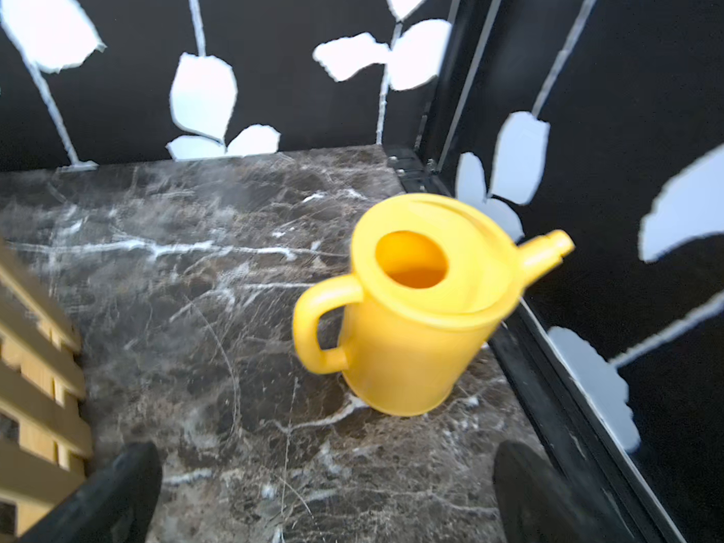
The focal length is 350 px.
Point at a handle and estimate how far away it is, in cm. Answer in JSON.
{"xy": [341, 291], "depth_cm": 19.3}
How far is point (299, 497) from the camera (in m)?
0.221
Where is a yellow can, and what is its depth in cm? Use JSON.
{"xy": [441, 274], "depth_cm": 19.8}
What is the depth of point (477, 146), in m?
0.425
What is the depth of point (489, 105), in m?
0.400
